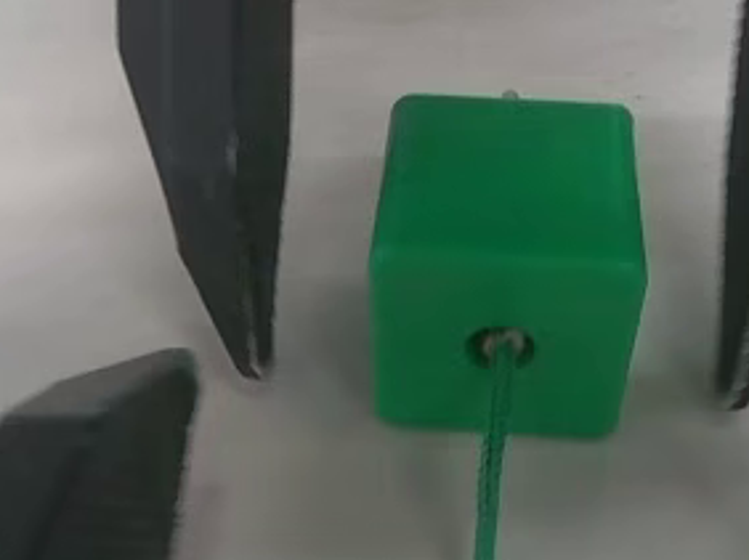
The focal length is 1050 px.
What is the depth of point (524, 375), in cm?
11.6
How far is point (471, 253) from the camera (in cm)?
10.6
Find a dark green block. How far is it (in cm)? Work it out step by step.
Location: (508, 210)
Endpoints: (373, 258), (643, 273)
Size in pixels = sqrt((643 - 373)^2 + (273 - 258)^2) = 270 px
Physical size: about 2.7 cm
Depth = focal length * physical size / size in pixels = 1050 * 2.7 / 270 = 10.5 cm
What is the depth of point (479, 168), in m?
0.115
